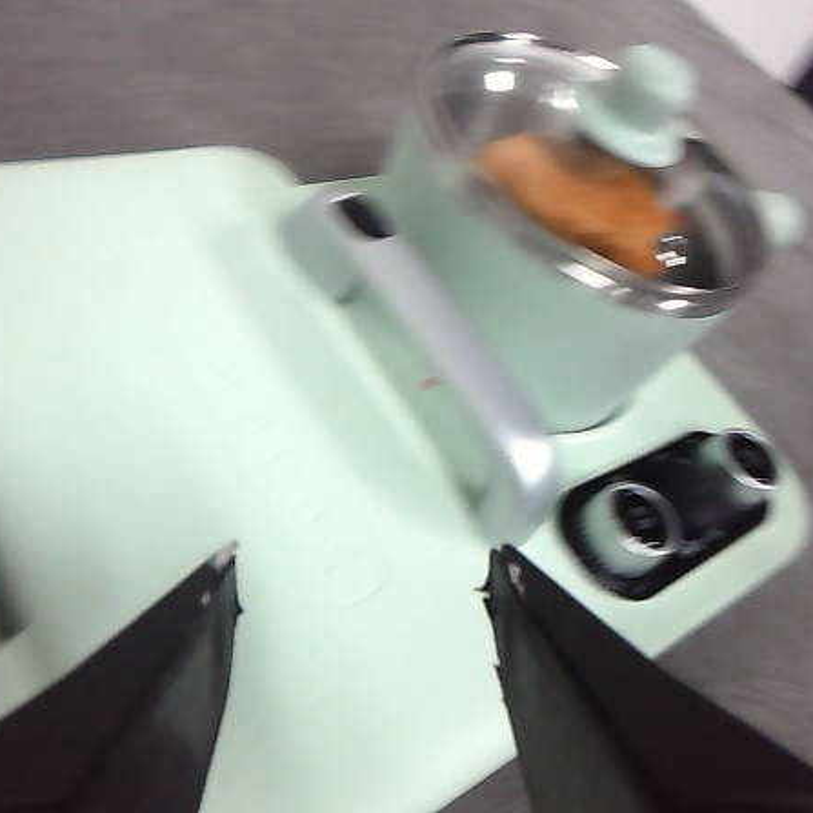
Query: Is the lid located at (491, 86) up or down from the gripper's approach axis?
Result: For pointing at the lid located at (491, 86), the required vertical shift in the gripper's frame is up.
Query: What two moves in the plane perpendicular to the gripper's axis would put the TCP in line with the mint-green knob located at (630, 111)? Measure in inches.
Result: The gripper should go 3.9 in right and 2.2 in up.
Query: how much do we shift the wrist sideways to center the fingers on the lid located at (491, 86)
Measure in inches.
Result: Something like 2.2 in right.
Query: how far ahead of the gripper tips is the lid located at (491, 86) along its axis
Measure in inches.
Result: 11.5 in.
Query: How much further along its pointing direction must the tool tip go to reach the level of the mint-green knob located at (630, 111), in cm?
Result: Estimated 22.3 cm.
